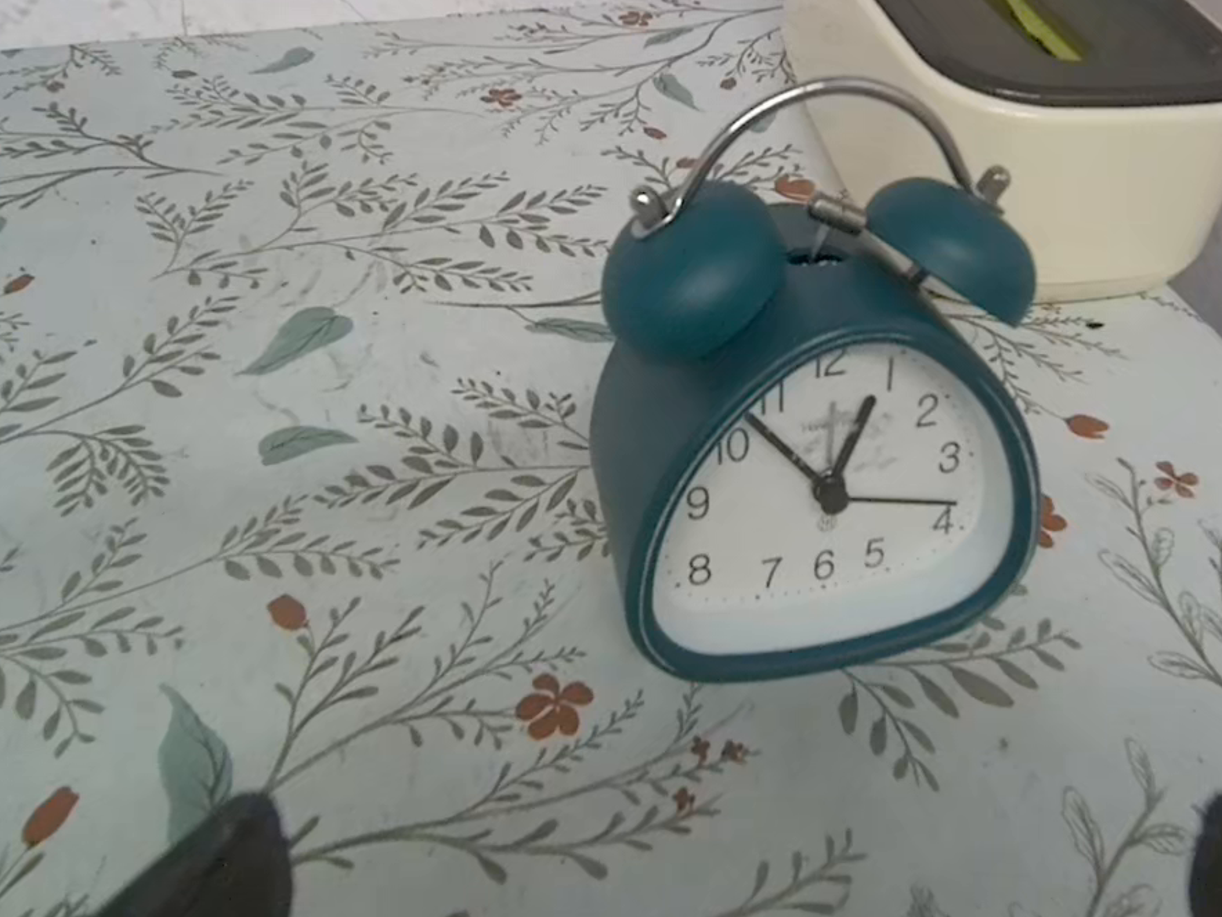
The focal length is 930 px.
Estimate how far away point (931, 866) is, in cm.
18.5
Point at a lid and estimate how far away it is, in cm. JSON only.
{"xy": [1025, 6], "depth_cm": 33.2}
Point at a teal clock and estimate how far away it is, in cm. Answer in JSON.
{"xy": [813, 461], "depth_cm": 18.8}
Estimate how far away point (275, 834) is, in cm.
9.5
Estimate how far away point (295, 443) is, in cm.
24.6
